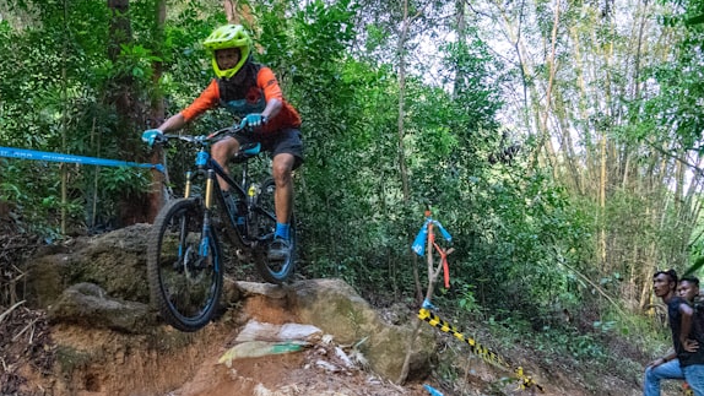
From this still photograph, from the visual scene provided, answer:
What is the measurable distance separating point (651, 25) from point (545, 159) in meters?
4.42

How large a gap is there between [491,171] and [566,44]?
9202mm

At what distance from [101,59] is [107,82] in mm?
298

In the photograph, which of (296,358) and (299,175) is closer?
(296,358)

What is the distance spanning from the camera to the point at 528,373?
8701mm

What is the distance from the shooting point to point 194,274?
4.06 m

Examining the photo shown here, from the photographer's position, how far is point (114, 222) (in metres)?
5.94

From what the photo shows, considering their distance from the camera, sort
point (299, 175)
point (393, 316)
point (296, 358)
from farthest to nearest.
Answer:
1. point (299, 175)
2. point (393, 316)
3. point (296, 358)

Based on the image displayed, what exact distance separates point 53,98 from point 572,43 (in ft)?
53.5

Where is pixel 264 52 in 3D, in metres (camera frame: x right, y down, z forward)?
(-0.95, -1.56, 6.91)

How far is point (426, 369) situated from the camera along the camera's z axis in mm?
4978

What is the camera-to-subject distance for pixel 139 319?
13.4ft

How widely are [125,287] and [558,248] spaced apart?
31.1 feet

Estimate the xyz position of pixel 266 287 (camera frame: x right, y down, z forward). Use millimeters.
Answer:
(-685, 715, 5049)

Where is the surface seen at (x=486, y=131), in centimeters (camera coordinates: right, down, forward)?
(216, -106, 1070)

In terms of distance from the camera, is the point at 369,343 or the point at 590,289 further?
the point at 590,289

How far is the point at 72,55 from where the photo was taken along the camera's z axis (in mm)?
5200

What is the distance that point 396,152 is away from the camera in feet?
32.2

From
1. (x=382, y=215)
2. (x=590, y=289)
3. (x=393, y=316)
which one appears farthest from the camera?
(x=590, y=289)

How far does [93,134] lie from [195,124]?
1471 millimetres

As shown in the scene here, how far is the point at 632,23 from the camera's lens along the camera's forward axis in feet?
59.7

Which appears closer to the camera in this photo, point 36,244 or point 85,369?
point 85,369

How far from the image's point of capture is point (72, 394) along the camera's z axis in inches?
141
